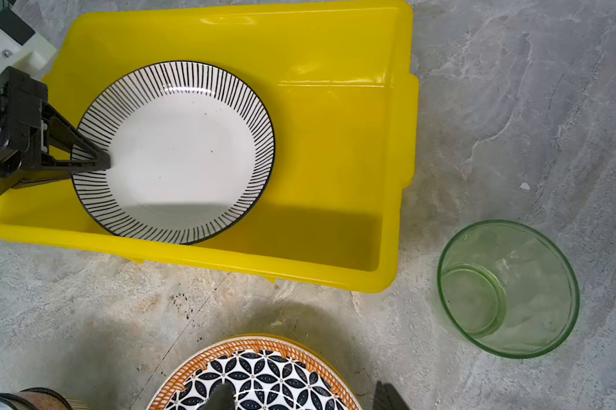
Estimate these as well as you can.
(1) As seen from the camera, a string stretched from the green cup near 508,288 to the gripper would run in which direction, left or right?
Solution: left
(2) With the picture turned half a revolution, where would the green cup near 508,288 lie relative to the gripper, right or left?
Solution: left
